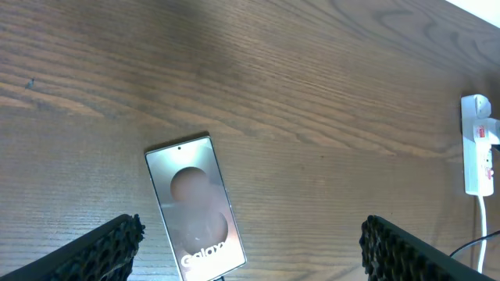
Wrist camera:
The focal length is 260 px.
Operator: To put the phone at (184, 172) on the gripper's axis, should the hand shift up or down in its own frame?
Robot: down
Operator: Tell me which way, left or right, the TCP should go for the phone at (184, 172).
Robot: left
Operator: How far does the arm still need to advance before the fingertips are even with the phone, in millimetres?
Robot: around 171 mm
